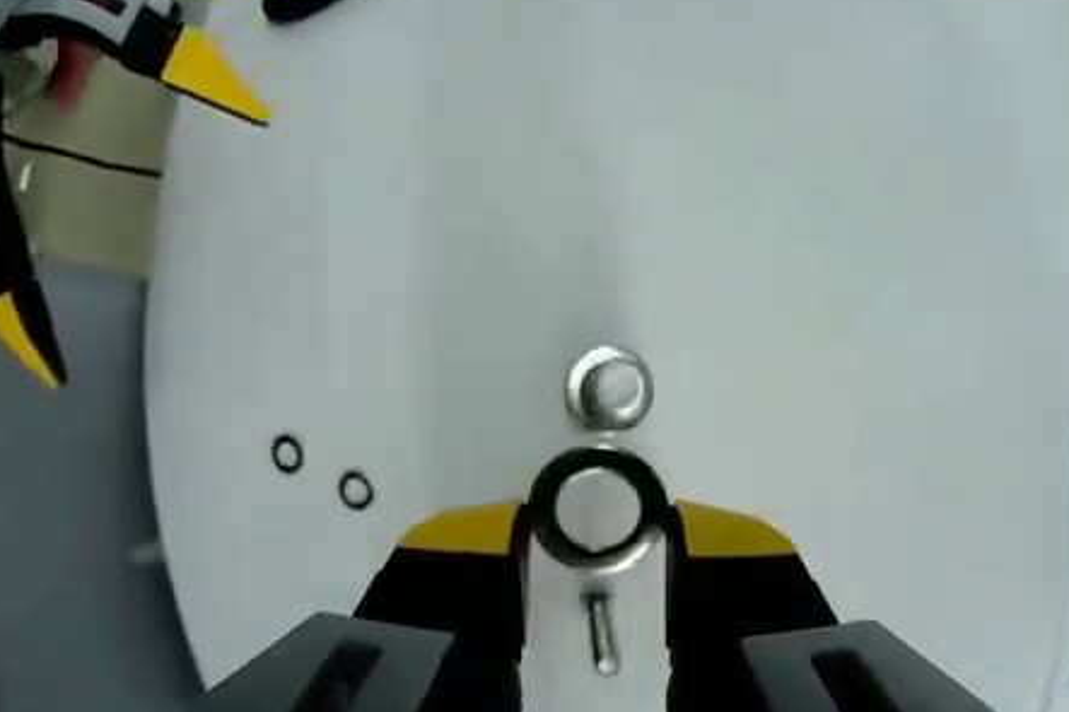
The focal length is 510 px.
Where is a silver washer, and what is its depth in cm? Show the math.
Pixel: (611, 380)
Opposite edges: (568, 388), (652, 388)
Apparent size = 652 − 568 = 84 px
Real size ≈ 3.5 cm
Distance = focal length × real size ÷ apparent size = 510 × 3.5 ÷ 84 = 21.2 cm
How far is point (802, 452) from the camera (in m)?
0.212
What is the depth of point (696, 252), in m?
0.235
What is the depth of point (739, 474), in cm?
21.1
